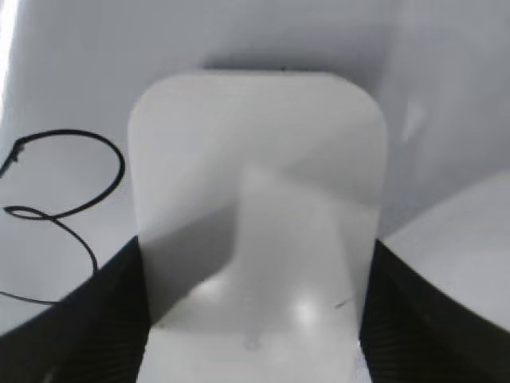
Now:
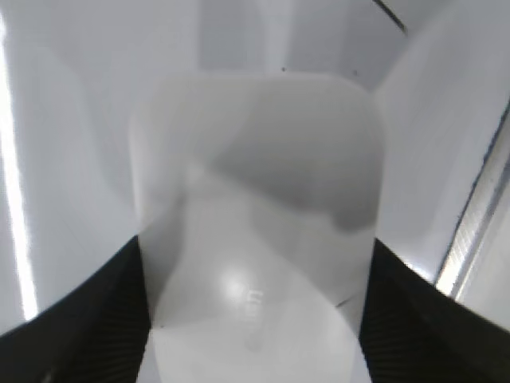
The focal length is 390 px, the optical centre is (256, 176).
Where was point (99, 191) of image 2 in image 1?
hidden
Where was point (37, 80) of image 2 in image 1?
[396, 113]
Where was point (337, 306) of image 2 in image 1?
moved
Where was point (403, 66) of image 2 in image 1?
out of view
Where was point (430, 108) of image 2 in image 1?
out of view
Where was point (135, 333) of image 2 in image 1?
on the gripper
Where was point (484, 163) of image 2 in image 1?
out of view
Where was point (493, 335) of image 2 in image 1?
on the gripper
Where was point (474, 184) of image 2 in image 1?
out of view
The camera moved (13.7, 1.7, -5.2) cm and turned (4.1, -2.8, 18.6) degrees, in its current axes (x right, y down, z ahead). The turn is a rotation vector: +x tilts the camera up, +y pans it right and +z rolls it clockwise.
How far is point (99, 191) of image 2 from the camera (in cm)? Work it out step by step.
Same point in image 1: hidden, so can't triangulate
Estimated depth ≈ 19.2 cm
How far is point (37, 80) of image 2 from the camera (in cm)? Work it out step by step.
Same point in image 1: (396, 113)
Lens distortion: small
Without the rotation = (396, 113) rotated by (-4.1, 2.8, -18.6) degrees = (392, 96)
Shift in x = 392 - 37 = 355 px
Pixels from centre = 392 - 256 = 136 px
Depth = (focal length · move right - pixels from centre · move ahead) / shift = (390 · 13.7 - 136 · (-5.2)) / 355 = (5343 - (-707.2)) / 355 = 6050.2 / 355 = 17.0 cm
